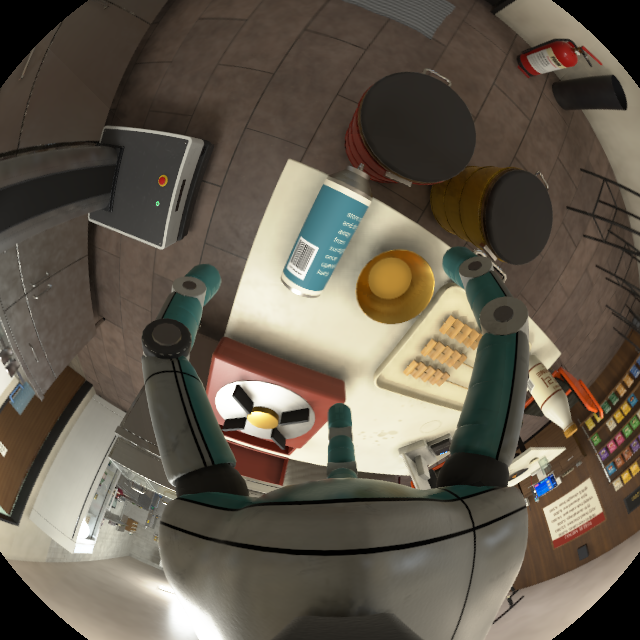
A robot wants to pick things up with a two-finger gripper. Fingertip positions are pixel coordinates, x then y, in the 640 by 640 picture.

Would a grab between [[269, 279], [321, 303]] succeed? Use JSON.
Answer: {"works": false, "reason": "slips"}

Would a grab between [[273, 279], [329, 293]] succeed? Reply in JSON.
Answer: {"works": false, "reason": "off_balance"}

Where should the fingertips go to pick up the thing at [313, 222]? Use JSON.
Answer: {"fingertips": [[297, 217], [355, 244]]}

